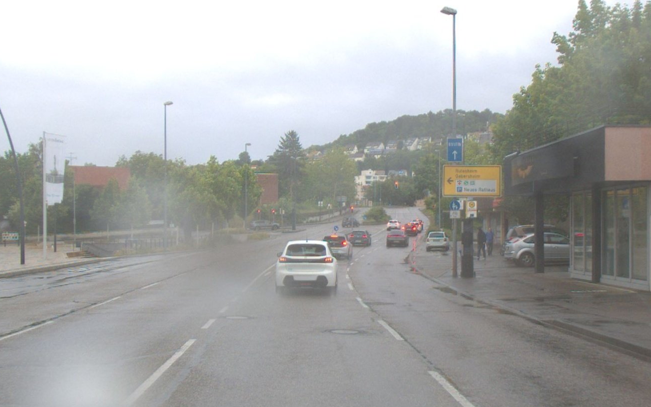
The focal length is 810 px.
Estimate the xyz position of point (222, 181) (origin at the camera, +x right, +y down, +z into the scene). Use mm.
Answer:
(-8936, -1764, 69640)

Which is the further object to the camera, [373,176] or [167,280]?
[373,176]

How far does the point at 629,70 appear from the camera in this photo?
37532 millimetres

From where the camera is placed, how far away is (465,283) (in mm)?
27110

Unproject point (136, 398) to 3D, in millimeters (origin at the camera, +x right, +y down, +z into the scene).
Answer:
(-1839, 1808, 7777)

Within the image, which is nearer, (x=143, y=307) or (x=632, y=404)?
(x=632, y=404)

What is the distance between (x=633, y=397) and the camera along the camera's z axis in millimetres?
8007

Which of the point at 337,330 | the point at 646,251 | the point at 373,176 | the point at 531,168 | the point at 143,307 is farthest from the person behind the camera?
the point at 373,176

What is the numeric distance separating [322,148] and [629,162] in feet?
44.0

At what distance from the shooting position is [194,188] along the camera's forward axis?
5994 cm

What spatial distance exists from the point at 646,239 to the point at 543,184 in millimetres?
9109

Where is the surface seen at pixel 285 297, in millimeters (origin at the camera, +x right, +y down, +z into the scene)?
(-1042, 2304, 20617)

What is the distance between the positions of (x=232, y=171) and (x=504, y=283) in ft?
169

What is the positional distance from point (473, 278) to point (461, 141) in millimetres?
5563

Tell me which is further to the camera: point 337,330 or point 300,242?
point 300,242

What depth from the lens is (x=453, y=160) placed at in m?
32.2

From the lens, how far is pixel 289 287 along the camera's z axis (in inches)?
859

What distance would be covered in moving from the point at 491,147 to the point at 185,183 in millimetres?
23406

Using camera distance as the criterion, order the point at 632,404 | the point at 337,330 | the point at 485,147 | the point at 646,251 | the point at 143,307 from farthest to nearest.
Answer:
the point at 485,147, the point at 646,251, the point at 143,307, the point at 337,330, the point at 632,404

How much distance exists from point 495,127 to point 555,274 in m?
20.5

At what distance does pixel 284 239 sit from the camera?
21558 millimetres

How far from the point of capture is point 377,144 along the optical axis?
32.3 m

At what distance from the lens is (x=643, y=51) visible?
113 ft
